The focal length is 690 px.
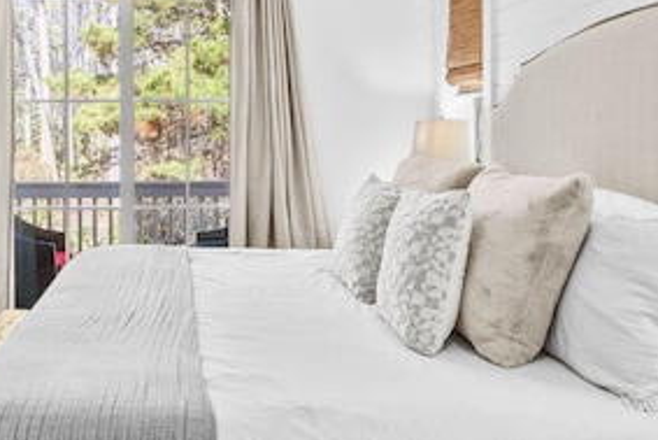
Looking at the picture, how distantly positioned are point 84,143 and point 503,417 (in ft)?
10.6

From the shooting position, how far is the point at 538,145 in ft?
8.91

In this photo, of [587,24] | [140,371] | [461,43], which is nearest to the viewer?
[140,371]

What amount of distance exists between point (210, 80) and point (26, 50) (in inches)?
44.1

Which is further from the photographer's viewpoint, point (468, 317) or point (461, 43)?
point (461, 43)

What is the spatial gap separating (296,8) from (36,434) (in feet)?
10.8

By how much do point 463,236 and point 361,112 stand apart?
2.46 metres

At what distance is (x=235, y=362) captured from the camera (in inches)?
61.5

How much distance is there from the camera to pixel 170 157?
4.05 m

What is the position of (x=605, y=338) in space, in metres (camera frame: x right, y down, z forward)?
(0.54, 0.23, 1.58)

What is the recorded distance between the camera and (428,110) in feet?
13.9

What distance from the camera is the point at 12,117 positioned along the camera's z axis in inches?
146

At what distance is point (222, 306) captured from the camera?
2.03m

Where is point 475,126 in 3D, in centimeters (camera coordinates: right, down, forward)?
(70, -47, 363)

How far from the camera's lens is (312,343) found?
1720 millimetres

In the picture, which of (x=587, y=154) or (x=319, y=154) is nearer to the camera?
(x=587, y=154)

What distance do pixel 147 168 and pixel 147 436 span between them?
9.81ft

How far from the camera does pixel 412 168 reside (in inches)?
112

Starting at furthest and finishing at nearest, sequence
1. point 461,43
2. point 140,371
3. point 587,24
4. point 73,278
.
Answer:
point 461,43
point 587,24
point 73,278
point 140,371

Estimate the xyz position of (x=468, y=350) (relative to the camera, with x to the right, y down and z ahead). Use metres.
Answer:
(0.31, 0.30, 1.77)

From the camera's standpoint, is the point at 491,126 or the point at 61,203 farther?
the point at 61,203

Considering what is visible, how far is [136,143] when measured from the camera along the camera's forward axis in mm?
4008

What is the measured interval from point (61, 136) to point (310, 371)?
9.75 ft
